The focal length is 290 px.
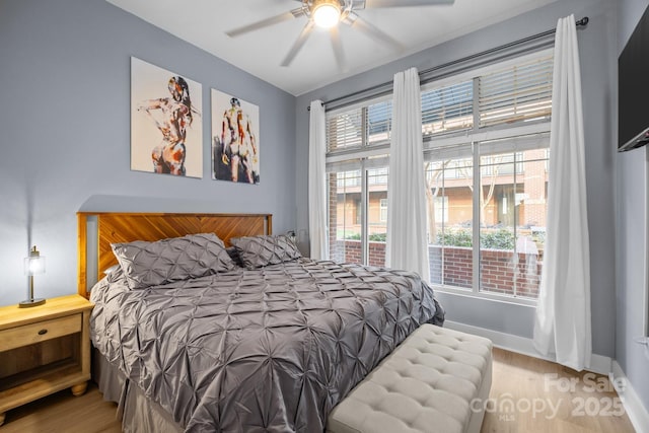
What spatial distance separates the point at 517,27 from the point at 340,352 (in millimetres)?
3110

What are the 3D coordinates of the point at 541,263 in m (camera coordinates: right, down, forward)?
(1.92, 0.41, 2.59)

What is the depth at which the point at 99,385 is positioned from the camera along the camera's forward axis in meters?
2.00

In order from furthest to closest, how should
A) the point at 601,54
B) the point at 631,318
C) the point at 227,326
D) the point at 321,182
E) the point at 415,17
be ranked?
the point at 321,182
the point at 415,17
the point at 601,54
the point at 631,318
the point at 227,326

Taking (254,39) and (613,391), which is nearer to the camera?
(613,391)

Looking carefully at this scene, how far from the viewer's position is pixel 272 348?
114 cm

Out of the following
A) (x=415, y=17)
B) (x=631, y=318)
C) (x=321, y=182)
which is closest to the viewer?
(x=631, y=318)

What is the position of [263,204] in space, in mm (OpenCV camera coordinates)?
(-799, -158, 3812)

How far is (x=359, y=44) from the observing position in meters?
3.08

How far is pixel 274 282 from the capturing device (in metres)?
2.17

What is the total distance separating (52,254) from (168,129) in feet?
4.59

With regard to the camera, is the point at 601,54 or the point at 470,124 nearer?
the point at 601,54

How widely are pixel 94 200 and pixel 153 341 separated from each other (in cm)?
161

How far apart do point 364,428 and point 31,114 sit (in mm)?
2896

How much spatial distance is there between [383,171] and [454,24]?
159 cm

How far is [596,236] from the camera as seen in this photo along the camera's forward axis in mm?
2275

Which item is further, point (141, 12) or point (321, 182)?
point (321, 182)

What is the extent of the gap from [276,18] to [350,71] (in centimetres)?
175

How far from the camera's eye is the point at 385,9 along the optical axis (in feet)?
8.35

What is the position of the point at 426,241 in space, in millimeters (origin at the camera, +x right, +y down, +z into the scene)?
(1052, 262, 3021)

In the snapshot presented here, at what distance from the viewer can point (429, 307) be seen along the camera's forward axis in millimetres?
2270

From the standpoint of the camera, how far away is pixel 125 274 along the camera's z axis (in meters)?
2.09

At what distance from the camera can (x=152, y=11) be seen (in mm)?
2574
